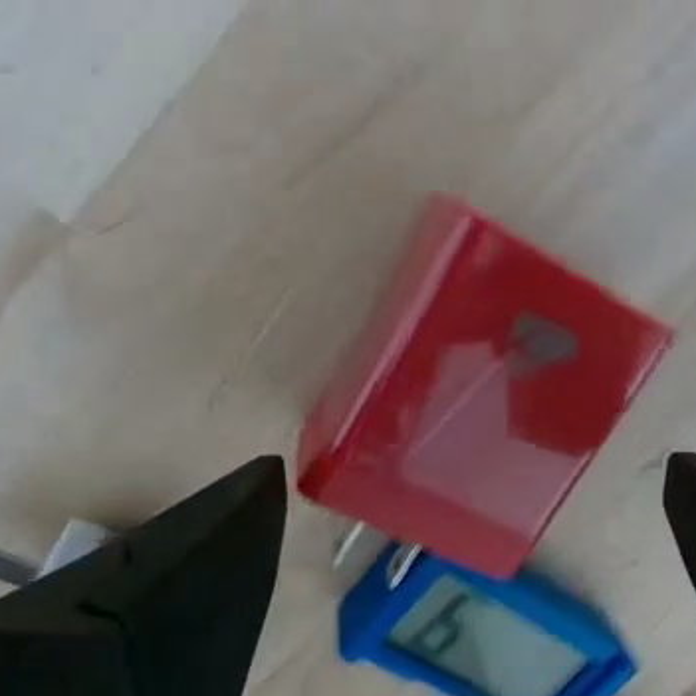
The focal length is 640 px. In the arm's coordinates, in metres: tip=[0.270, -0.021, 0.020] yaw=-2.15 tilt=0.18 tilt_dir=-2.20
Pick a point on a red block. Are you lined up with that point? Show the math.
Red block: at (476, 397)
Where the gripper would land: (473, 475)
Offset right in the picture ≈ 0.000 m
Offset up in the picture ≈ 0.015 m
Picture right, in the arm's axes = (cos(yaw), sin(yaw)) = (cos(-2.15), sin(-2.15)) = (-0.547, -0.837)
Picture up, in the arm's axes = (-sin(yaw), cos(yaw)) = (0.837, -0.547)
Move = offset right * picture right + offset up * picture up = 0.000 * (-0.547, -0.837) + 0.015 * (0.837, -0.547) = (0.013, -0.008) m
Goal = tip + move = (0.270, -0.021) + (0.013, -0.008) = (0.283, -0.029) m
Distance to move = sqrt(0.013^2 + (-0.008)^2) = 0.015 m
Lined up (within 0.02 m)? 0.015 < 0.02, so yes
